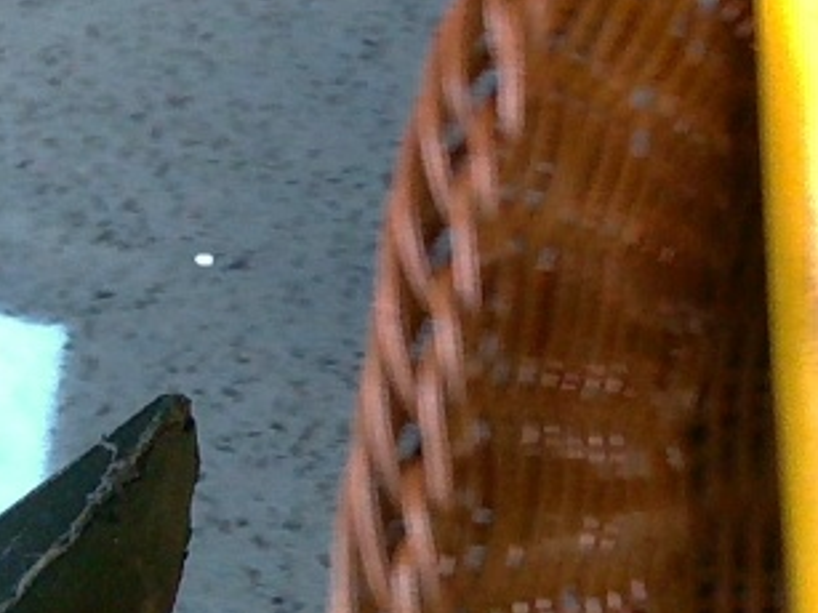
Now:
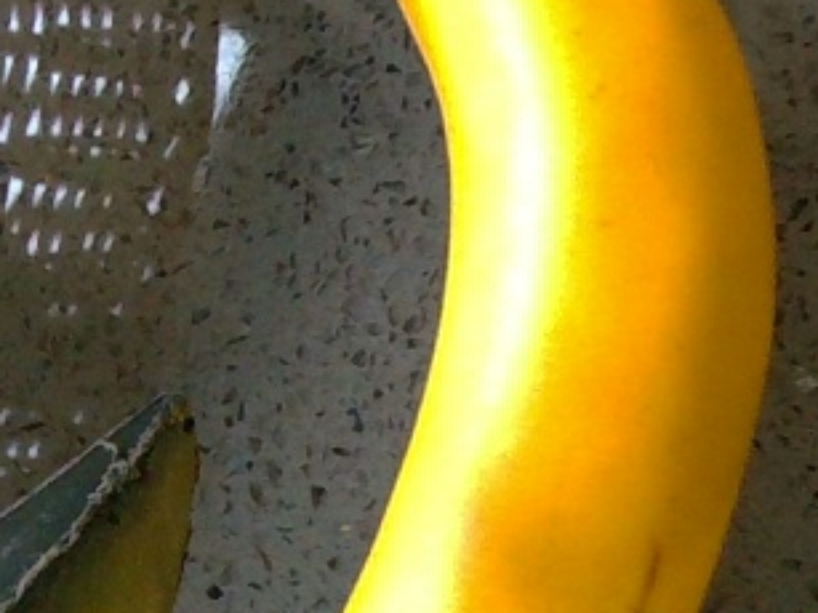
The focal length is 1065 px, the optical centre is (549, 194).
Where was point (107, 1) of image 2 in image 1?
out of view
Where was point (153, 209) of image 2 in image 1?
out of view
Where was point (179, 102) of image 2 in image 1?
out of view
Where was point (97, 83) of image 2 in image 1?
out of view
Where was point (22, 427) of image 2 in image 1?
out of view
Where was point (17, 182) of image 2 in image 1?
out of view
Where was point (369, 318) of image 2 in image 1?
out of view
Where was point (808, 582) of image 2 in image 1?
out of view
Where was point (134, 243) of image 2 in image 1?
out of view
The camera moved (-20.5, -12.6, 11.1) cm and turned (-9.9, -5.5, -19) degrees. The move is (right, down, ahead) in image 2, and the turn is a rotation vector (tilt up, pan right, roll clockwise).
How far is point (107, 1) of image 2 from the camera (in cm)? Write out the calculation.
Match in image 1: out of view, so can't triangulate
Depth by eye: about 17.6 cm
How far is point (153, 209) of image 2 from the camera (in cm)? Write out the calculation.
Match in image 1: out of view, so can't triangulate
Depth by eye: about 16.8 cm
